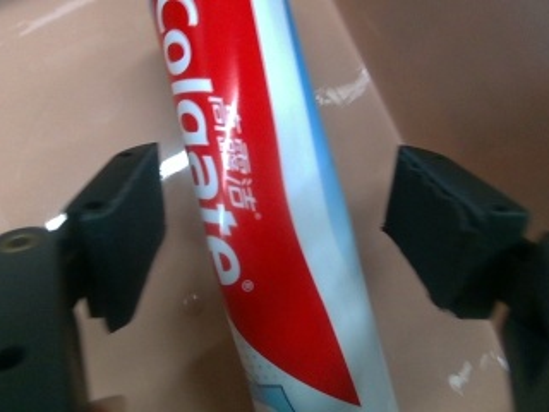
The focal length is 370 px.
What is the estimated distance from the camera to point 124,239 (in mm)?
82

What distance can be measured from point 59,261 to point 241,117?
5.3 centimetres

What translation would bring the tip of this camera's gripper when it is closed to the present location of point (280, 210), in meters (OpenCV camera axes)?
(0.003, 0.006, -0.012)

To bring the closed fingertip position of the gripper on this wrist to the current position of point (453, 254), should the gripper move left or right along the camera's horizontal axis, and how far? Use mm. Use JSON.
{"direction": "right", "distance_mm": 40}

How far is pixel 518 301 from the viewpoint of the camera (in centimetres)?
7.3

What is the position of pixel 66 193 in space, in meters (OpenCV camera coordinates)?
(-0.093, -0.006, 0.160)

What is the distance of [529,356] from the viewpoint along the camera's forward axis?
0.07 meters

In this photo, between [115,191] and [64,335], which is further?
[115,191]

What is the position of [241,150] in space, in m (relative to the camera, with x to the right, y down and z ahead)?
(-0.009, -0.014, 0.095)

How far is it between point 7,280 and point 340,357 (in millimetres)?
78

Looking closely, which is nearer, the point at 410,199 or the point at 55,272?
the point at 55,272

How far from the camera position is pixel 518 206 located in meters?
0.08

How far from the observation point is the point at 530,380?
6.4cm

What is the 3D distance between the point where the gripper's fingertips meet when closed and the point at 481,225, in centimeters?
5.4

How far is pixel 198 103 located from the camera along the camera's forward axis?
9.6cm

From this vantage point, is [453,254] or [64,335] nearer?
[64,335]

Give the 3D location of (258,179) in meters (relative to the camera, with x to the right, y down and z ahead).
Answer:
(-0.004, -0.007, 0.095)

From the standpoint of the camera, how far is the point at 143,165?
9.6 cm

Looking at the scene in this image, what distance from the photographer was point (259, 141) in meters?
0.10

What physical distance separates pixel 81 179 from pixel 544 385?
0.551 feet

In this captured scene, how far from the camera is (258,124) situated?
0.10m

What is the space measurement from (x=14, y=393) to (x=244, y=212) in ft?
0.20

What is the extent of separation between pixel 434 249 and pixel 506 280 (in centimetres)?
1.5
